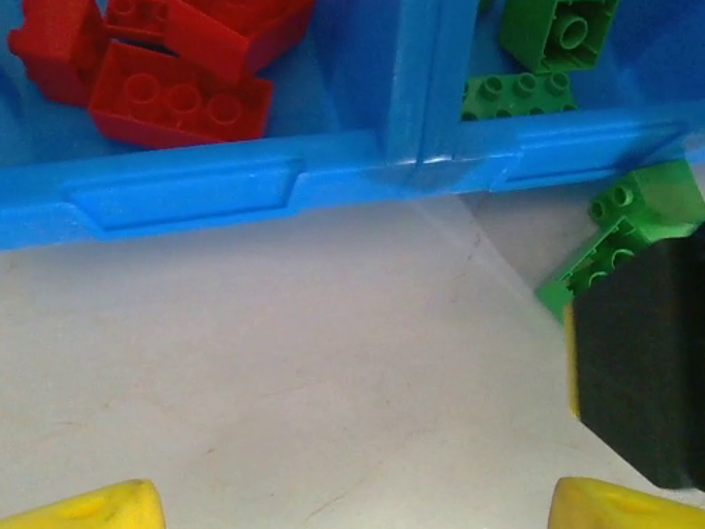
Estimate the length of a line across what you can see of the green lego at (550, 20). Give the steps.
True span ≈ 4.6 cm
Edge pixels: (505, 10), (607, 33)
Span in the image = √((607 - 505)² + (33 - 10)²) = 105 px
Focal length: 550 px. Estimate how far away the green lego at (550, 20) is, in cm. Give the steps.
Distance = focal length × true span / span in the image = 550 × 4.6 / 105 = 24.1 cm
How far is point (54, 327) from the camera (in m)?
0.205
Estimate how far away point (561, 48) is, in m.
0.250
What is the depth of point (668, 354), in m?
0.125
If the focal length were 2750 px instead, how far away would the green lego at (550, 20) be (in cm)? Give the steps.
Distance = focal length × true span / span in the image = 2750 × 4.6 / 105 = 120.5 cm
